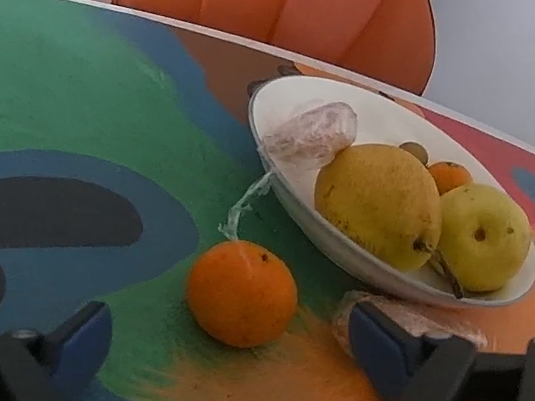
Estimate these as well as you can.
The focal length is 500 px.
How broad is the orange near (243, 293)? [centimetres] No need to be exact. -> around 4 centimetres
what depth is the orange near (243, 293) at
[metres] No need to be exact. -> around 0.17 metres
